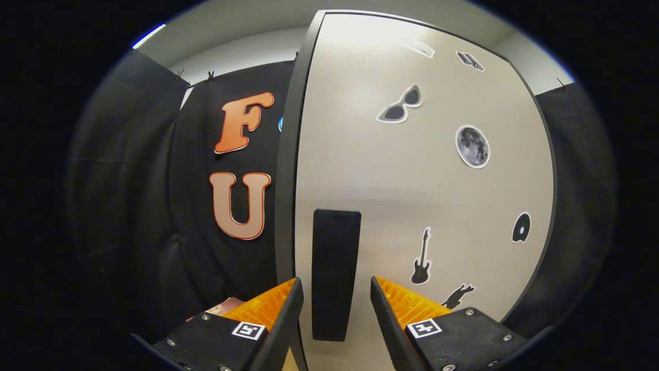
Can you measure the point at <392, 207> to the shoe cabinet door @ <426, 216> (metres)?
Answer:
Around 0.029 metres.
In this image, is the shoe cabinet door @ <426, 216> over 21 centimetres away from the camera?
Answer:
nope
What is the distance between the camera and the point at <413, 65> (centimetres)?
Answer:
Around 13.9 centimetres.
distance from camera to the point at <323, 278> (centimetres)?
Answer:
Depth: 11.3 centimetres.
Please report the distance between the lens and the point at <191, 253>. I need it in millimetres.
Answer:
Approximately 649 millimetres.
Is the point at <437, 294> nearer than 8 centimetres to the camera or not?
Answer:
nope
